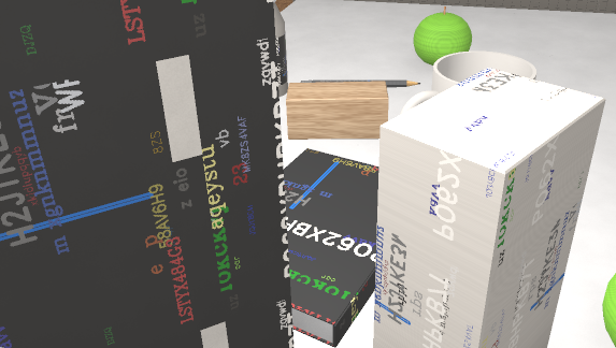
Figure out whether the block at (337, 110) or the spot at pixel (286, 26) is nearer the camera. Pretty sure it's the block at (337, 110).
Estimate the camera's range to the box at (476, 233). The depth is 264 mm.
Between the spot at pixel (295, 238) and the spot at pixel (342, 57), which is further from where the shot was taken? Farther: the spot at pixel (342, 57)
